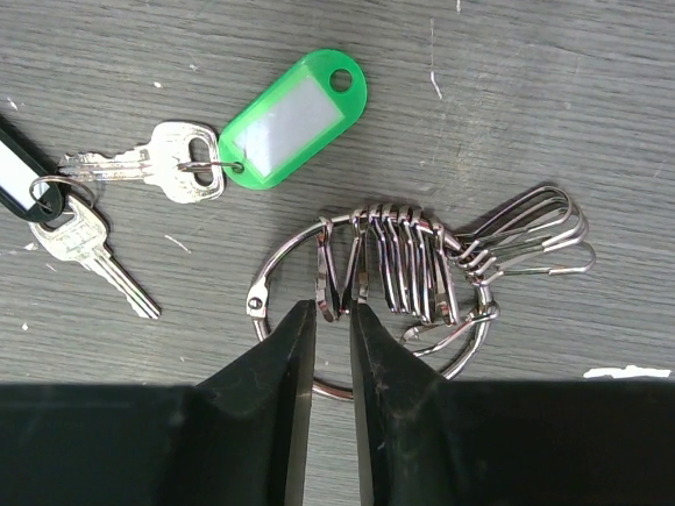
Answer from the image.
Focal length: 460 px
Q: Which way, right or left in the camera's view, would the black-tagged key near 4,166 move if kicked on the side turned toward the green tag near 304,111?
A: left
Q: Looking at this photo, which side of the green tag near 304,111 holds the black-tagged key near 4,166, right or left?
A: left
